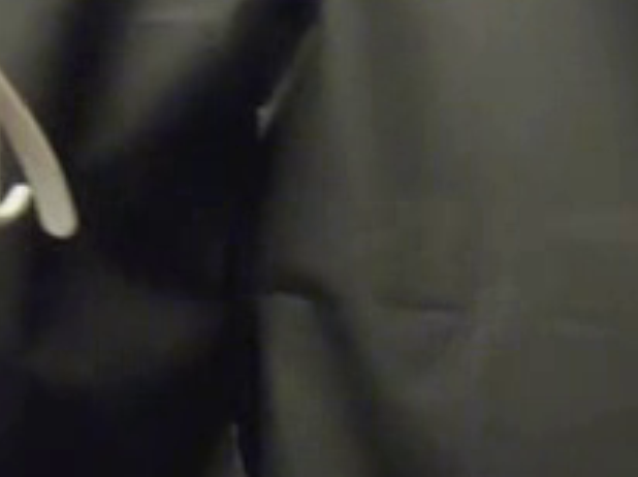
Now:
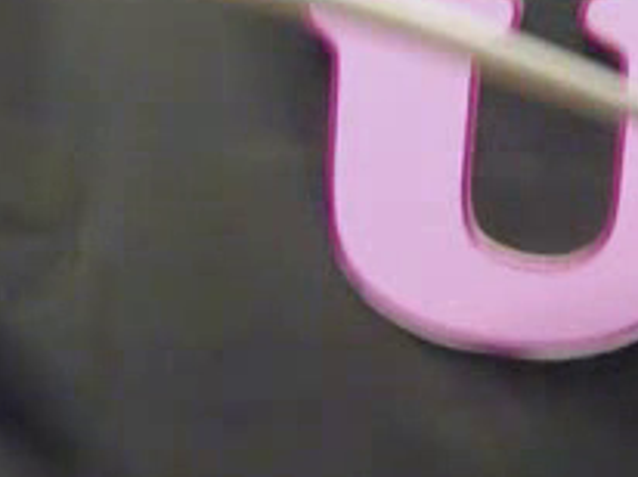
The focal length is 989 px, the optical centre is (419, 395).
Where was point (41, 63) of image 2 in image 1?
[427, 139]
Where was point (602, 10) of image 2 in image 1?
out of view
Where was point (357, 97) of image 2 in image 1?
out of view
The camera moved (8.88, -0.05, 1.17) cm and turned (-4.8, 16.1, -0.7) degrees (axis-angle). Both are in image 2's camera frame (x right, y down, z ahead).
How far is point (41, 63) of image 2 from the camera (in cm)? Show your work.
In image 1: (427, 139)
Lens distortion: too large to triangulate
Depth by eye ≈ 62.9 cm
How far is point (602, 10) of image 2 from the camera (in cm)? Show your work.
In image 1: out of view, so can't triangulate
Depth by eye ≈ 56.0 cm
